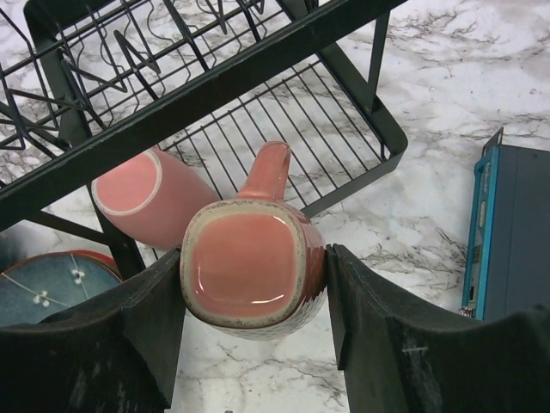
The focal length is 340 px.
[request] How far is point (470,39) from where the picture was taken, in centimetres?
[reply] 38.9
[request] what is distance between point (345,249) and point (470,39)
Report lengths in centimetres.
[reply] 38.6
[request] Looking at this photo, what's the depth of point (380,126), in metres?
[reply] 0.331
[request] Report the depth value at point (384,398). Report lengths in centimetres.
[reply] 8.1
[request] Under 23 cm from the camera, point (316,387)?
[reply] no
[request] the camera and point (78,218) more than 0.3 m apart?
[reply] yes
